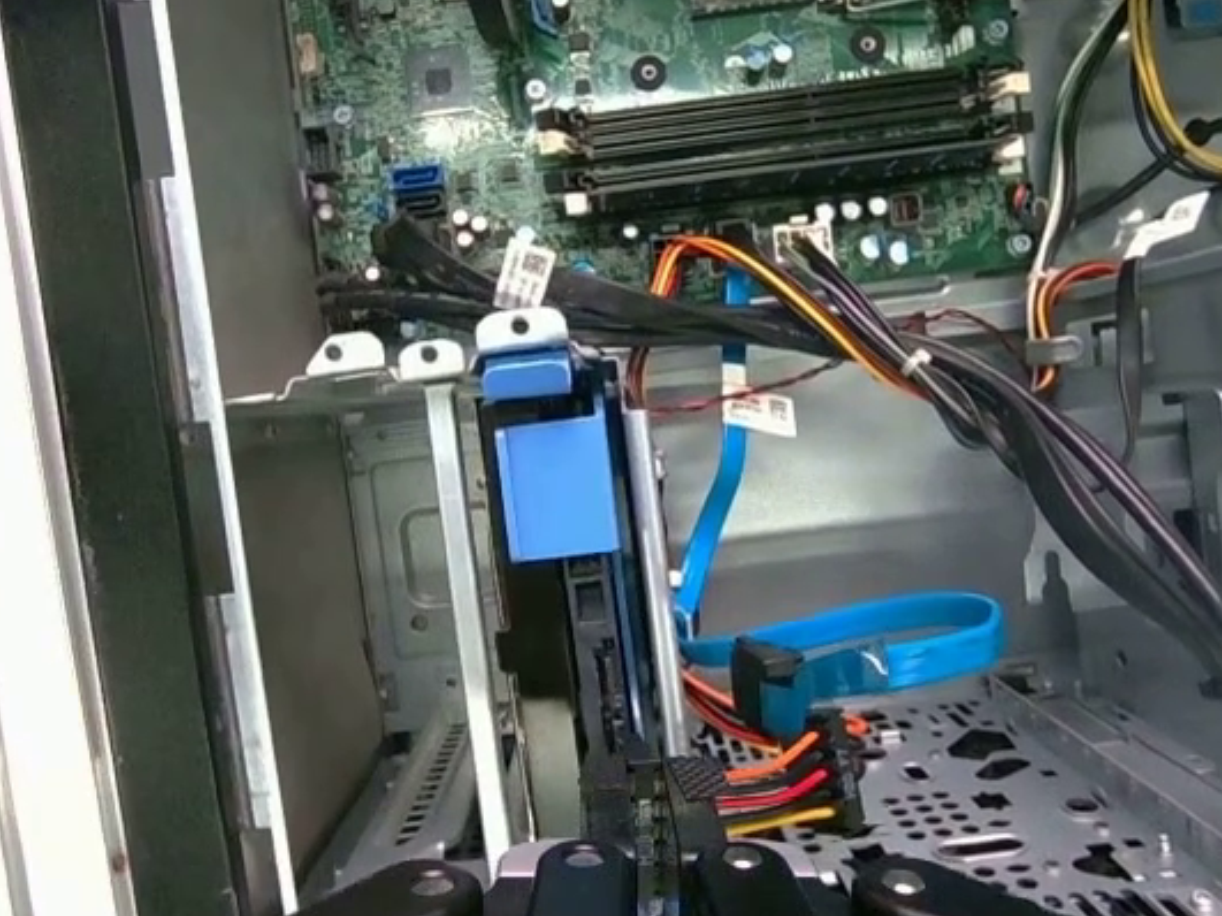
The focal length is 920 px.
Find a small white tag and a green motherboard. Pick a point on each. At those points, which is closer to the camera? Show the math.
Small white tag: pixel (755, 413), depth ≈ 27.0 cm
Green motherboard: pixel (677, 51), depth ≈ 31.0 cm
Compare the depths: 27.0 < 31.0
Answer: small white tag
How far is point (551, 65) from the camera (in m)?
0.311
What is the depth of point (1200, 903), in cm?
18.8
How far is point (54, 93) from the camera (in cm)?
15.7
